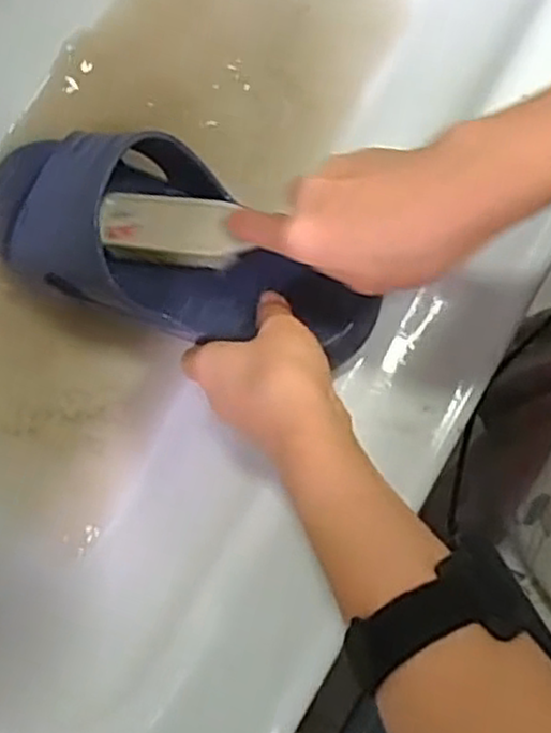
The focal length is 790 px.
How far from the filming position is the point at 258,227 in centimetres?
44.0

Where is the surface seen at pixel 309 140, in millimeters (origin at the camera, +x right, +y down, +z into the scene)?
(25, -168, 578)

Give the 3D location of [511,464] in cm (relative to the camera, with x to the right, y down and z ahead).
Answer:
(16.7, 6.7, 60.3)

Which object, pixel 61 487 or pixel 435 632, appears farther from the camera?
pixel 61 487

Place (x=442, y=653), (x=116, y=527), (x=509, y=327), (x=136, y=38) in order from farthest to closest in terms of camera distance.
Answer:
1. (x=136, y=38)
2. (x=116, y=527)
3. (x=509, y=327)
4. (x=442, y=653)

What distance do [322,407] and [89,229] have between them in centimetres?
19.8

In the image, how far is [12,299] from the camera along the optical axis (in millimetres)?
538

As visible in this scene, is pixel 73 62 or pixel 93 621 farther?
pixel 73 62

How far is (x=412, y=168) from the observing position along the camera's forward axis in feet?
1.178

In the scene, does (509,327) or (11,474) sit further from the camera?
(11,474)

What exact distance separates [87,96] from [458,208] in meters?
0.324

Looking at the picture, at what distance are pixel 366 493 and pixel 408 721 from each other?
85 millimetres

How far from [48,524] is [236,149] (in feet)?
0.962

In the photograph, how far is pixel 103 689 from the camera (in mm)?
432

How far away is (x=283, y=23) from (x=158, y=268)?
0.236 m

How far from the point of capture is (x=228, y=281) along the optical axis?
0.473 meters

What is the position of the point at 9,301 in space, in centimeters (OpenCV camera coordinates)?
(-18.8, -4.6, 53.8)

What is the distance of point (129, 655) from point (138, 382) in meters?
0.173

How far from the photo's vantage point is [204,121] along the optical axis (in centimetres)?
56.7

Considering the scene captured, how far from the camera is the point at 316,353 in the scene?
39.8 centimetres

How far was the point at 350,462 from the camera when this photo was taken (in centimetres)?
35.7

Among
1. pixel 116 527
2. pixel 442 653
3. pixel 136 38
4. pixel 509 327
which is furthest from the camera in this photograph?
pixel 136 38

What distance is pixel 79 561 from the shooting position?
1.620 ft
